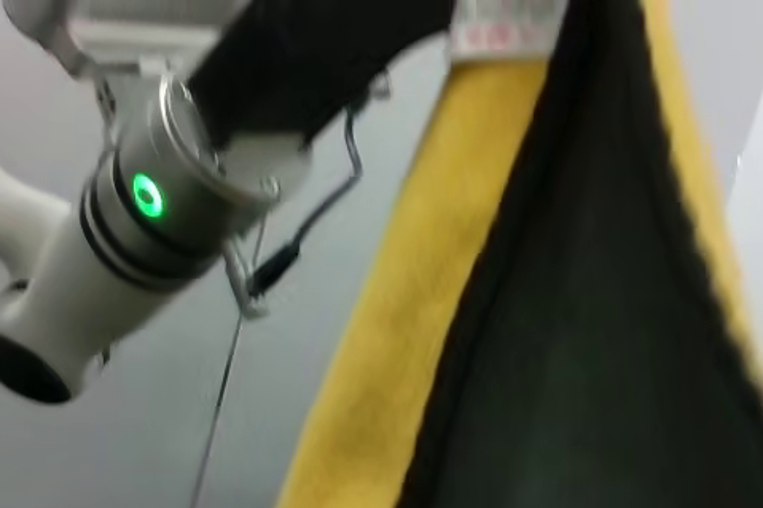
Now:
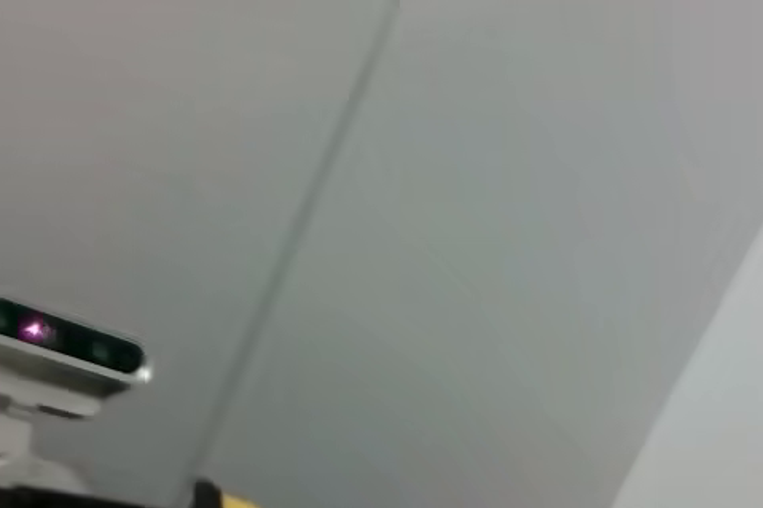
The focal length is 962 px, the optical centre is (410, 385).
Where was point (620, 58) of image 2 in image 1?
out of view
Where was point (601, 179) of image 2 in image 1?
out of view
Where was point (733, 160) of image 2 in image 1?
out of view
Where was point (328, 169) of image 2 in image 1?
out of view
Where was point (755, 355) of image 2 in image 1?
out of view
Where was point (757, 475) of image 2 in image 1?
out of view
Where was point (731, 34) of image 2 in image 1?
out of view
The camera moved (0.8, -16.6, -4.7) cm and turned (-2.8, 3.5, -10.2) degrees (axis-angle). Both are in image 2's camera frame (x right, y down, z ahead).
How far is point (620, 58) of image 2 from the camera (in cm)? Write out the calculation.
In image 1: out of view, so can't triangulate
Depth by eye ≈ 80.3 cm
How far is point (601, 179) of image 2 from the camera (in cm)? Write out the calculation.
In image 1: out of view, so can't triangulate
Depth by eye ≈ 82.7 cm
